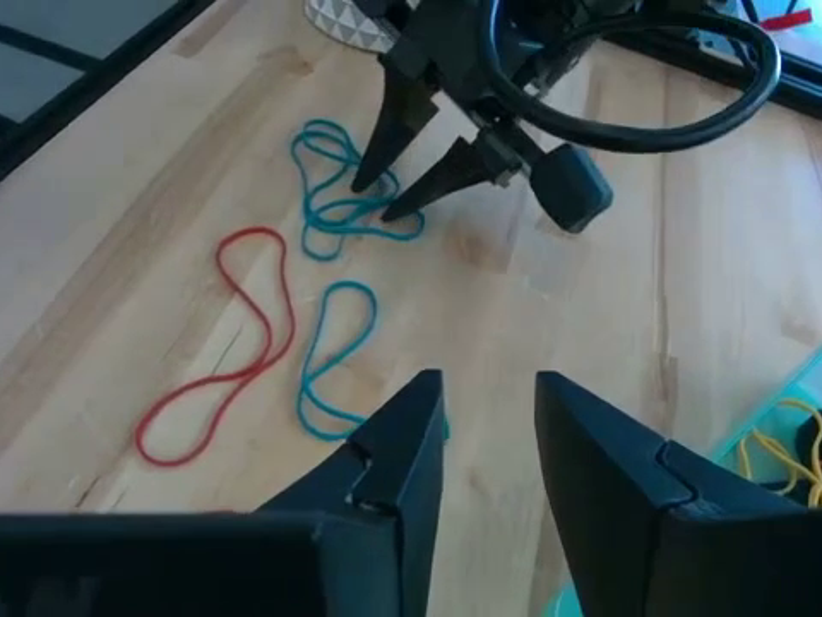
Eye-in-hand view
Vertically, in the tool's frame, how far is it from the tool tip's line to the white pot at pixel (355, 26)?
(A) up 0.104 metres
(B) down 0.104 metres
Answer: A
how far ahead of the gripper tips is the white pot at pixel (355, 26) along its axis
(A) 0.367 metres
(B) 0.193 metres
(C) 0.701 metres
Answer: A
In this picture, the white pot at pixel (355, 26) is left of the gripper or right?
(A) left
(B) right
Answer: A
